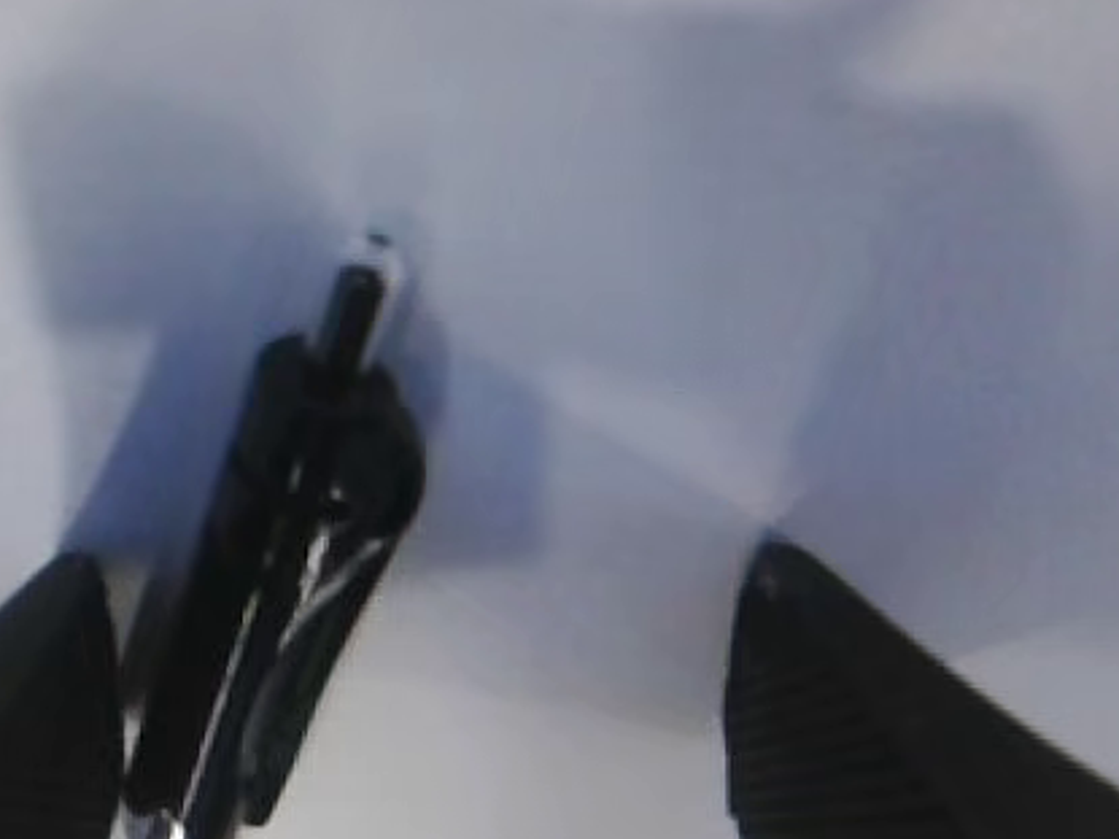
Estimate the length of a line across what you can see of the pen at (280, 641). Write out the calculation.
Actual size: about 1.4 cm
Edge pixels: (180, 608), (336, 660)
Size in pixels = sqrt((336 - 180)^2 + (660 - 608)^2) = 164 px
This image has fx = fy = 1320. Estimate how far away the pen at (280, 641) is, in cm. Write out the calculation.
Distance from the camera = focal length * actual size / size in pixels = 1320 * 1.4 / 164 = 11.3 cm
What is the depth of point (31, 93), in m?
0.101
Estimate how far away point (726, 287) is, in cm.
10.6
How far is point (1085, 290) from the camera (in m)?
0.105
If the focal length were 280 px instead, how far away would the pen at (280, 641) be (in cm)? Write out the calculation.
Distance from the camera = focal length * actual size / size in pixels = 280 * 1.4 / 164 = 2.4 cm
